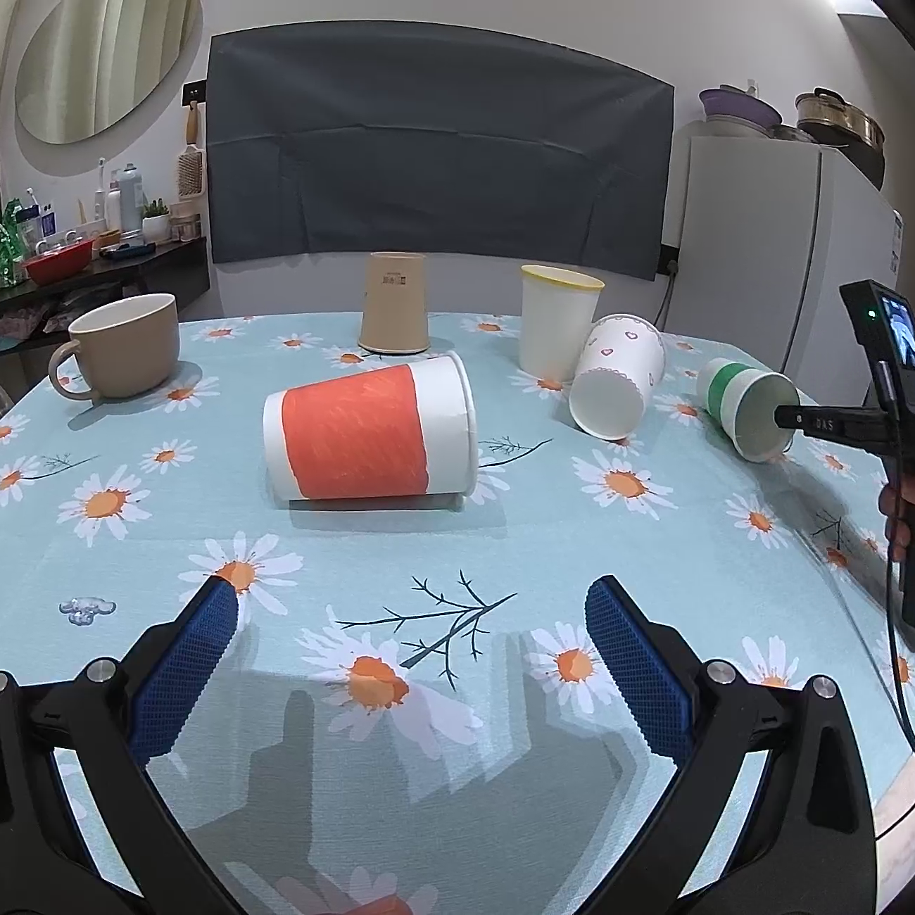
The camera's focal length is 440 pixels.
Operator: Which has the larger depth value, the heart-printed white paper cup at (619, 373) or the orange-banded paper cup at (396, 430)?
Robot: That's the heart-printed white paper cup.
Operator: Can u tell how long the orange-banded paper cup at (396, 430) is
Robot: That's around 9.2cm.
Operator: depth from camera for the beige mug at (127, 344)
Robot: Depth: 27.2cm.
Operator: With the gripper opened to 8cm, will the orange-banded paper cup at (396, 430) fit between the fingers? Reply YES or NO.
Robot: YES.
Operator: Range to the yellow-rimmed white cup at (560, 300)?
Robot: Depth: 31.4cm.
